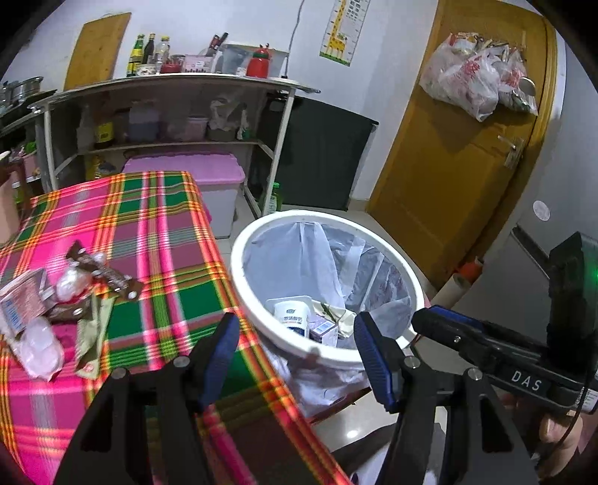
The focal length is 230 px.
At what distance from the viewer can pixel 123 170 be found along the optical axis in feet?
2.349

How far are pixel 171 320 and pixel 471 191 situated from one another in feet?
4.356

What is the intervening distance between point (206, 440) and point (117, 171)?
1285 millimetres

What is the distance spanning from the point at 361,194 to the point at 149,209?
1515 mm

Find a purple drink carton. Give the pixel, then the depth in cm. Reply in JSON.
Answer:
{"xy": [323, 330], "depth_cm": 31.0}

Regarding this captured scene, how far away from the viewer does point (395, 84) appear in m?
1.084

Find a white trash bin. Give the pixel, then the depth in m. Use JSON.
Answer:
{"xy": [239, 269], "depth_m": 0.225}

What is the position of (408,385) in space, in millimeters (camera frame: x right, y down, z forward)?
(40, 46, 65)

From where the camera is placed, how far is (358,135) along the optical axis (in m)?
1.233

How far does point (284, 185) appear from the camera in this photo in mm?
1325

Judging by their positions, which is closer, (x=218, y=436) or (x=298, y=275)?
(x=218, y=436)

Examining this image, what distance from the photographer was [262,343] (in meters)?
0.206

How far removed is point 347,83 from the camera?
1.134 metres

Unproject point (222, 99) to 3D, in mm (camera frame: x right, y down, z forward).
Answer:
(-310, -671, 775)

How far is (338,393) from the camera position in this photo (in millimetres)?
234

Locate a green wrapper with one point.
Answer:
(90, 336)

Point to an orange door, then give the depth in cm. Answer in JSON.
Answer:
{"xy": [467, 168], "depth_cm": 90.2}

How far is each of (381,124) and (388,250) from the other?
1318 millimetres

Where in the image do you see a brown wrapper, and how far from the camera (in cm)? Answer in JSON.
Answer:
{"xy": [112, 278], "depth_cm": 16.2}

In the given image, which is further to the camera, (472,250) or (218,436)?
(472,250)

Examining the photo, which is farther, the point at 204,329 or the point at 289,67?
the point at 289,67

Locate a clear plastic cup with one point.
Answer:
(37, 343)

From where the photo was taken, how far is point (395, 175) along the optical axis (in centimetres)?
136.6
